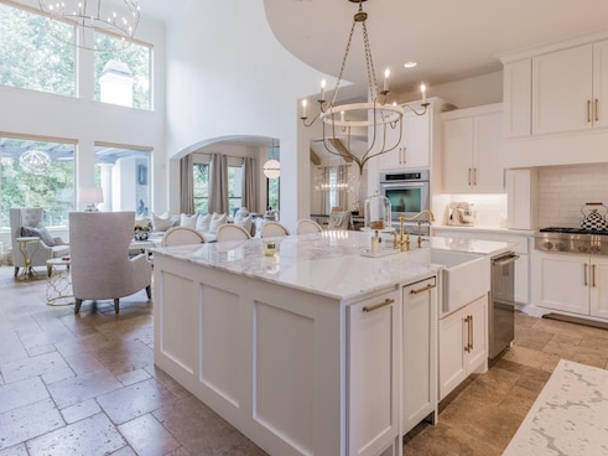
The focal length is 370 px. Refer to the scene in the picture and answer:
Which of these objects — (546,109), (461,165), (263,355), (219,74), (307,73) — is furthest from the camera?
(219,74)

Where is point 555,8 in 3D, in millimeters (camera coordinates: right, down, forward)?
(2028, -1792, 3139)

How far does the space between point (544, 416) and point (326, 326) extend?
65.0 inches

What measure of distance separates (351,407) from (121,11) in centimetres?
994

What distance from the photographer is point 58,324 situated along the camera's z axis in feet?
11.3

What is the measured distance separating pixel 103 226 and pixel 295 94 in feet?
12.2

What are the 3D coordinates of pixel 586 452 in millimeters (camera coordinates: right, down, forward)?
(1370, 1097, 1968)

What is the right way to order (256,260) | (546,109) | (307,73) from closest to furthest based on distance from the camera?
(256,260) < (546,109) < (307,73)

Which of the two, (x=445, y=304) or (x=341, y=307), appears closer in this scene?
(x=341, y=307)

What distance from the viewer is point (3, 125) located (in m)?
6.58

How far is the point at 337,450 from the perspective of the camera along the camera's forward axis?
1488mm

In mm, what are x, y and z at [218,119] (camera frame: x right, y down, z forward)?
(-1791, -2254, 7468)

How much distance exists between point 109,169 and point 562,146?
8817 mm

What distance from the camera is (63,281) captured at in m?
5.14

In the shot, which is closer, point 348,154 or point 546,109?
point 348,154

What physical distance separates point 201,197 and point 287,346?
9280mm

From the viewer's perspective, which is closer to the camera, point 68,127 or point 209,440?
point 209,440

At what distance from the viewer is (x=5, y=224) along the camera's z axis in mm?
6757

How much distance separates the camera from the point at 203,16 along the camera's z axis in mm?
7766

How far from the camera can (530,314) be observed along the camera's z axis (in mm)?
4199

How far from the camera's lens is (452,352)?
7.51ft

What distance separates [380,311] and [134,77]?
30.4ft

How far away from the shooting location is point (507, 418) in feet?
7.34
